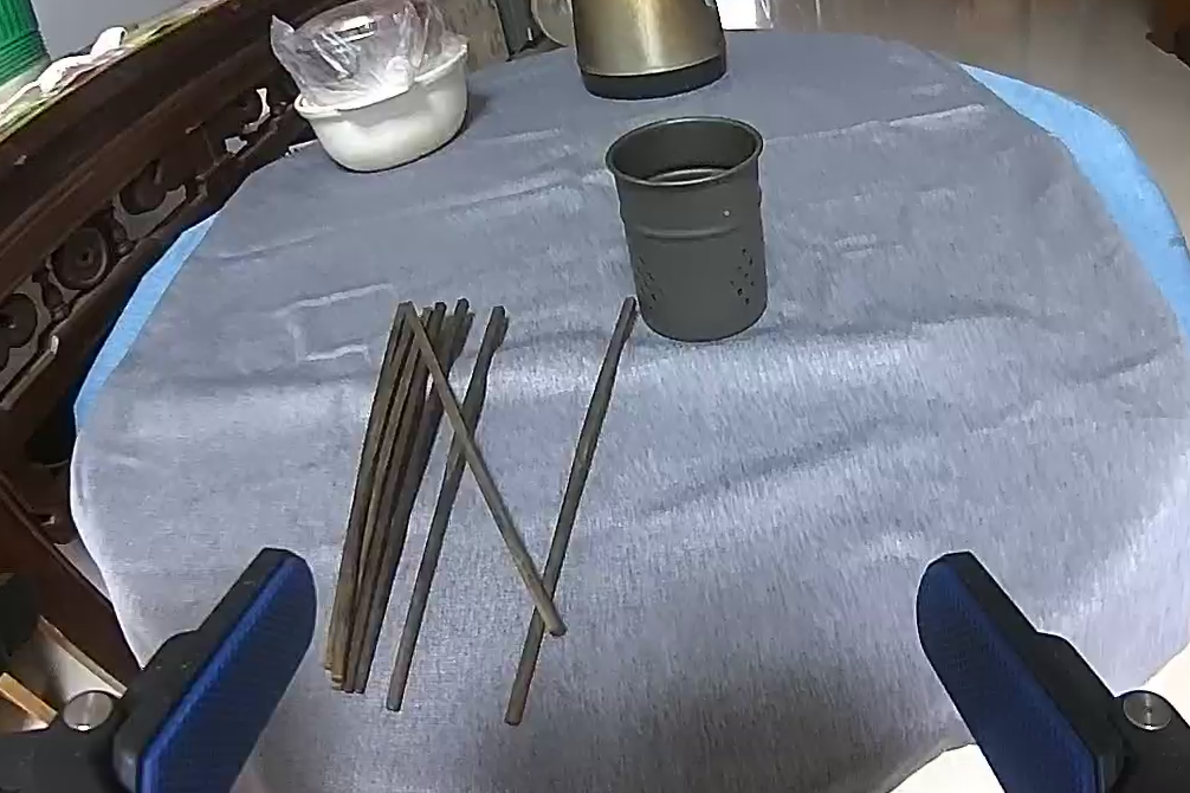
Give the true size of the holder at (692, 240) along its longest axis. (in cm)

12 centimetres

Could you tell me the width of the holder at (692, 240), in cm?

7 centimetres

Which one is more distant from the lens: the holder at (692, 240) or the brass-coloured kettle at (647, 5)?

The brass-coloured kettle

What's the range from the camera to the single stick at (569, 507), in cm?

32 centimetres

